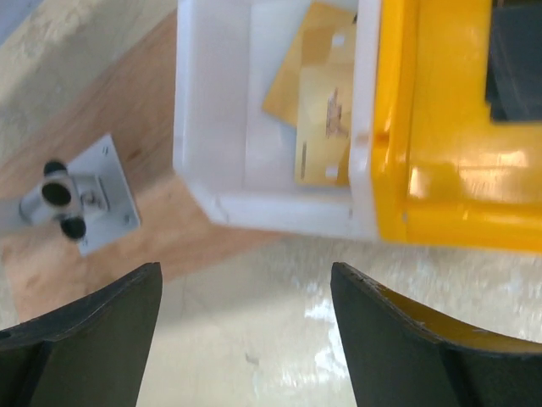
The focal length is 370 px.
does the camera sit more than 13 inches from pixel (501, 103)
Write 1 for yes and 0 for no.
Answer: 0
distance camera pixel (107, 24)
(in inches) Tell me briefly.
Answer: Looking through the camera, pixel (107, 24) is about 15 inches away.
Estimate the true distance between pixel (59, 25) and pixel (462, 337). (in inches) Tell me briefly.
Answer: The distance from pixel (59, 25) to pixel (462, 337) is 19 inches.
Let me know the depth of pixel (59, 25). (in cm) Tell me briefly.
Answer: In this image, the depth of pixel (59, 25) is roughly 40 centimeters.
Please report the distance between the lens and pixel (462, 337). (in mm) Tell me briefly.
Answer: Pixel (462, 337) lies at roughly 75 millimeters from the camera.
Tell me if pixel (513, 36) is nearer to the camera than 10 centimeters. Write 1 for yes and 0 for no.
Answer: 0
